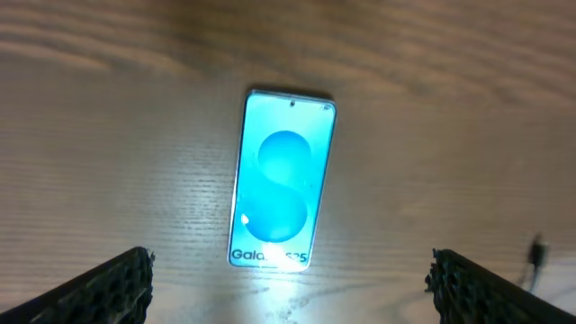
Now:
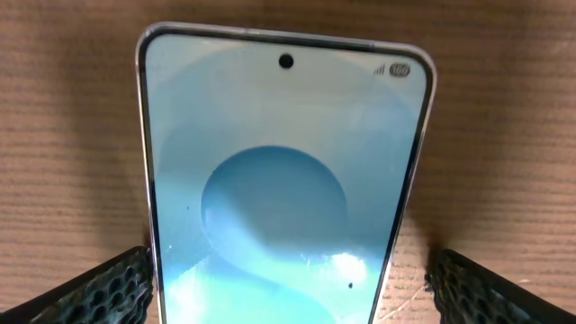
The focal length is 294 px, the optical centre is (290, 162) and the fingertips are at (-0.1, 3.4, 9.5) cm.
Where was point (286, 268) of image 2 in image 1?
[286, 178]
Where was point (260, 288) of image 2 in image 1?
[276, 187]
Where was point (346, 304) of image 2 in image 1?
[309, 194]
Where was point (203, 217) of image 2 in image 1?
[258, 157]
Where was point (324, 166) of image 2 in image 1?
[303, 137]
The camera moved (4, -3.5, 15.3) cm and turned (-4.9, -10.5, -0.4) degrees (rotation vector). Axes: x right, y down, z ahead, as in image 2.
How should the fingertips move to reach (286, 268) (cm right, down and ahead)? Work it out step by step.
Same point in image 1: (286, 178)
Lens distortion: small
Corrected for the turn = (286, 178) rotated by (4.9, 10.5, 0.4) degrees = (340, 153)
Parallax in y = 153 − 268 = -115 px
Pixels from centre = 153 − 162 = -9 px
Depth = (focal length × move down − pixels from centre × move ahead) ÷ parallax = (294 × (-3.5) − (-9) × 15.3) ÷ (-115) = (-1029 − (-137.7)) ÷ (-115) = -891.3 ÷ (-115) = 7.8 cm
Right of the camera = (x − centre x) × depth ÷ focal length = (286 − 290) × 7.8 ÷ 294 = -0.1 cm
Down from the camera = (y − centre y) × depth ÷ focal length = (268 − 162) × 7.8 ÷ 294 = 2.8 cm
Offset = (right, down, depth) − fingertips = (-0.1, 2.8, 7.8) − (-0.1, 3.4, 9.5) = (0.0, -0.6, -1.7) cm
Between the fingers? maybe
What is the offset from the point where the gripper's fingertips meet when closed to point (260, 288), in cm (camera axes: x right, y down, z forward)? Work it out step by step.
Same point in image 1: (276, 187)
Lens distortion: small
Corrected for the turn = (276, 187) rotated by (4.9, 10.5, 0.4) degrees = (330, 162)
Parallax in y = 162 − 288 = -126 px
Pixels from centre = 162 − 162 = 0 px
Depth = (focal length × move down − pixels from centre × move ahead) ÷ parallax = (294 × (-3.5) − 0 × 15.3) ÷ (-126) = (-1029 − 0) ÷ (-126) = -1029 ÷ (-126) = 8.2 cm
Right of the camera = (x − centre x) × depth ÷ focal length = (260 − 290) × 8.2 ÷ 294 = -0.8 cm
Down from the camera = (y − centre y) × depth ÷ focal length = (288 − 162) × 8.2 ÷ 294 = 3.5 cm
Offset = (right, down, depth) − fingertips = (-0.8, 3.5, 8.2) − (-0.1, 3.4, 9.5) = (-0.7, 0.1, -1.3) cm
Between the fingers? yes
